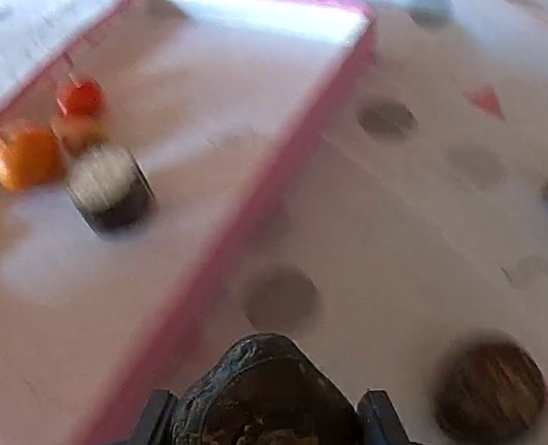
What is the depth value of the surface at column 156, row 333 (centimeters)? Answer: The depth is 16.9 cm.
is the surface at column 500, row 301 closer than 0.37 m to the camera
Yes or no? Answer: Yes.
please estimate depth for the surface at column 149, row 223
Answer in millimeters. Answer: Maybe 233 mm.
